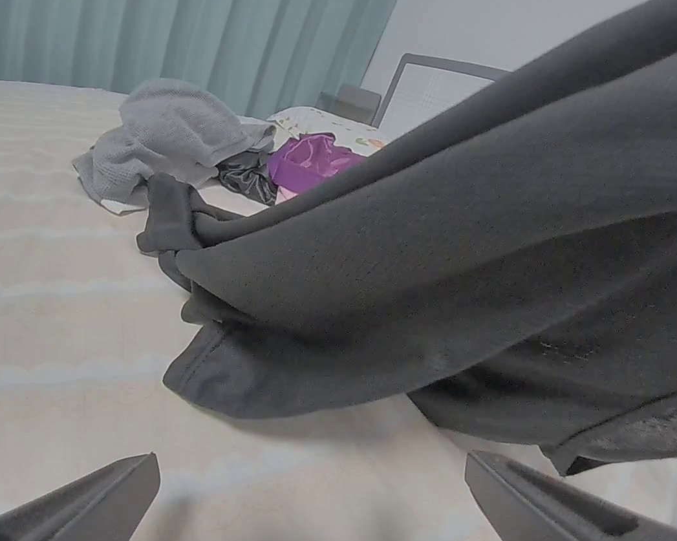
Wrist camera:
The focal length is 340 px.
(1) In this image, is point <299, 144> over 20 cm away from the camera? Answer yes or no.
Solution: Yes.
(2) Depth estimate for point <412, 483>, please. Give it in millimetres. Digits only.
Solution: 172
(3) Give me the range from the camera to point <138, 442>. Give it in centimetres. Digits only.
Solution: 13.2
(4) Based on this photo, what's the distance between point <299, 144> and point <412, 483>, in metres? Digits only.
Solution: 0.436
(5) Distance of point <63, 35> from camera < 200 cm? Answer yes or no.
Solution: Yes.
